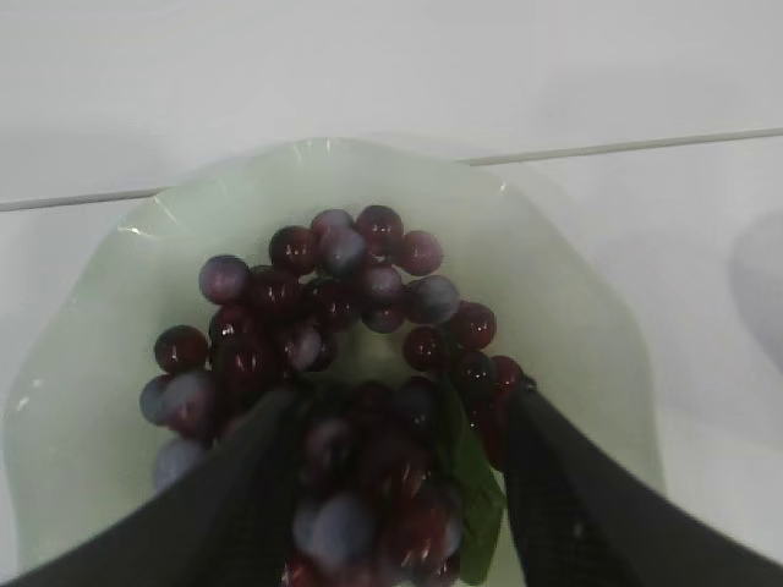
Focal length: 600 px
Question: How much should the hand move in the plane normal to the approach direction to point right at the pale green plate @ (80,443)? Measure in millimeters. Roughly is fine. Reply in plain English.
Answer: Move the gripper 110 mm left and 56 mm down.

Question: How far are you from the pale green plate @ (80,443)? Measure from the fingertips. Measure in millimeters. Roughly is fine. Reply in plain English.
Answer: Around 143 mm to the pale green plate.

